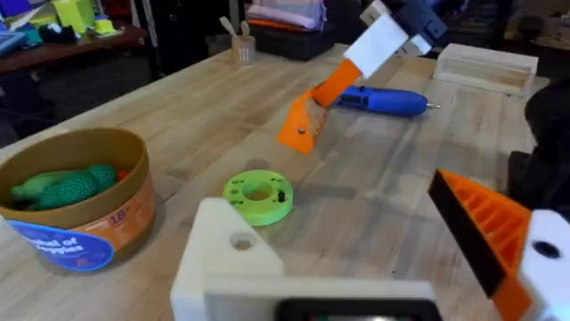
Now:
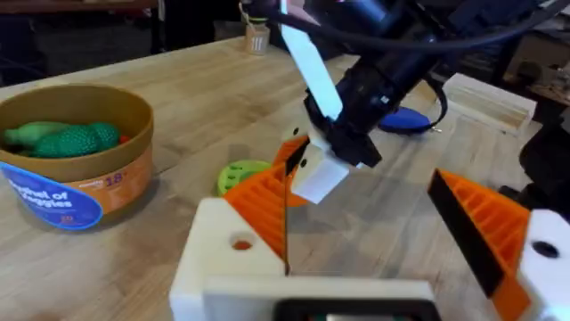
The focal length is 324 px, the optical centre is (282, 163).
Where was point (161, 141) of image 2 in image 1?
[164, 168]
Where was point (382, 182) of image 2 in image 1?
[387, 169]
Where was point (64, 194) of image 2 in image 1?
[73, 240]
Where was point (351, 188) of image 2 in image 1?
[355, 182]
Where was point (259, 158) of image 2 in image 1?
[259, 167]
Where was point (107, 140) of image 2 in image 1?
[104, 181]
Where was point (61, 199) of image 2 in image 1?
[71, 244]
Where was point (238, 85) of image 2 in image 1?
[231, 98]
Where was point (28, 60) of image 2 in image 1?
[36, 110]
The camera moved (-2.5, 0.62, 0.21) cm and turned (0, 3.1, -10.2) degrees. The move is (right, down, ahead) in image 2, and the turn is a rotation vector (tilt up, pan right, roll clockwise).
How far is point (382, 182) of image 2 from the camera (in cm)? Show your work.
Match in image 1: (387, 169)
Lens distortion: small
With the camera's turn undone = (387, 169) rotated by (0, -3.1, 10.2) degrees = (365, 186)
Disparity in x = 365 − 382 = -17 px
Pixels from centre = 365 − 282 = 83 px
Depth = (focal length × move right − pixels from centre × move ahead) ÷ disparity = (324 × (-2.5) − 83 × 0.21) ÷ (-17) = (-810 − 17.43) ÷ (-17) = -827.43 ÷ (-17) = 48.7 cm
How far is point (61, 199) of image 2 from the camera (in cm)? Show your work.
Match in image 1: (71, 244)
Lens distortion: small
With the camera's turn undone = (71, 244) rotated by (0, -3.1, 10.2) degrees = (34, 205)
Disparity in x = 34 − 61 = -27 px
Pixels from centre = 34 − 282 = -248 px
Depth = (focal length × move right − pixels from centre × move ahead) ÷ disparity = (324 × (-2.5) − (-248) × 0.21) ÷ (-27) = (-810 − (-52.08)) ÷ (-27) = -757.92 ÷ (-27) = 28.1 cm
